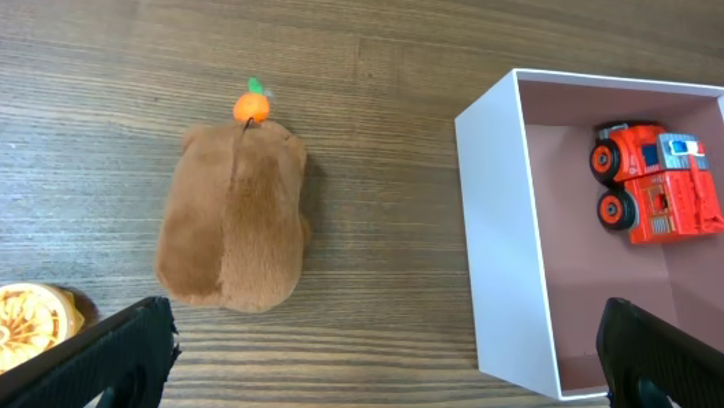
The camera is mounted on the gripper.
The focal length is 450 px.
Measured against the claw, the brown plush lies left.
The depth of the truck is 32.9 cm.
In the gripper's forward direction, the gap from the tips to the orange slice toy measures 9.5 cm.
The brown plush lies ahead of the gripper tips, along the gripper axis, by 10.9 cm.
